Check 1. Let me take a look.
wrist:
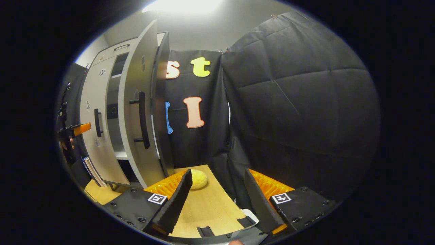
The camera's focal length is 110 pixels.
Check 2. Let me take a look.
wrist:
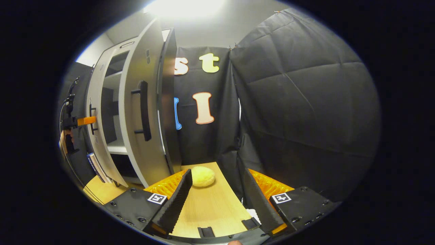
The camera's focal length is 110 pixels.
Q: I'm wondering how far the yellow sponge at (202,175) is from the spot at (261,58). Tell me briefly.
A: Just about 91.2 cm.
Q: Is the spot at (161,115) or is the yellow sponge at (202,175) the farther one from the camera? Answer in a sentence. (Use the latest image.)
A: The yellow sponge at (202,175) is farther.
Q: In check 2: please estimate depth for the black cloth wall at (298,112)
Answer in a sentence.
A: The depth is 38.1 cm.
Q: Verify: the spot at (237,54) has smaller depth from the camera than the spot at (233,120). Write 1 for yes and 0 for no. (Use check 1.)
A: 1
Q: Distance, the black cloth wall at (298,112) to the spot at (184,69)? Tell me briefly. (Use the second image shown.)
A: Somewhere around 103.0 cm.
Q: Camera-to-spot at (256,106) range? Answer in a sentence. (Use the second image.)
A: The spot at (256,106) sits about 73.0 cm away.
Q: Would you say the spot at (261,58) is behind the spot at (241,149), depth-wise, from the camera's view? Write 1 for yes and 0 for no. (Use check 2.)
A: 0
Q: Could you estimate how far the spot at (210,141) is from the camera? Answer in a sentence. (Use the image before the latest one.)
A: I'd estimate 110.6 cm.
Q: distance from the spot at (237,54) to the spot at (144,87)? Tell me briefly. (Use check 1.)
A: About 79.7 cm apart.
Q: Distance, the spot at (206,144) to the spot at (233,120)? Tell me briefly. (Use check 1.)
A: Around 38.4 cm, point to point.
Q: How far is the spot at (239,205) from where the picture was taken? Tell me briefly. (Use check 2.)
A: About 40.3 cm.
